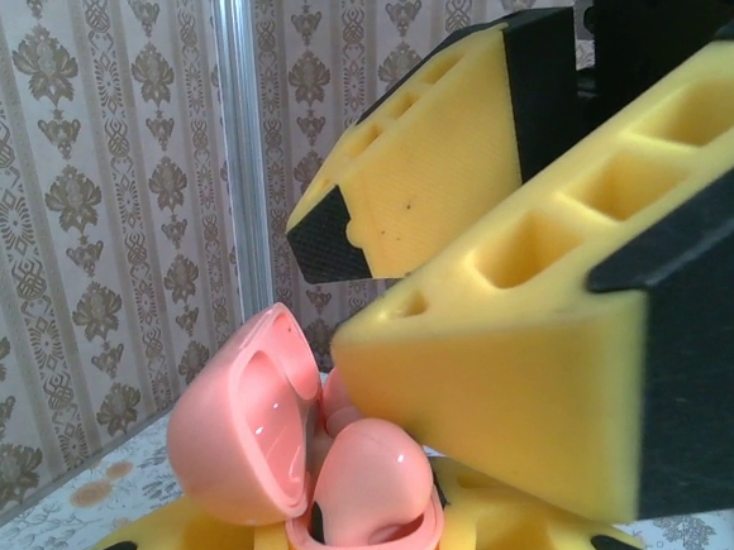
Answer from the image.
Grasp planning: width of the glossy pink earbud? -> The width of the glossy pink earbud is 0.015 metres.
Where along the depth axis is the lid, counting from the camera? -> The distance between the lens and the lid is 0.056 metres.
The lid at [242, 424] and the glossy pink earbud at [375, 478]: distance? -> Going straight from the lid to the glossy pink earbud covers 0.017 metres.
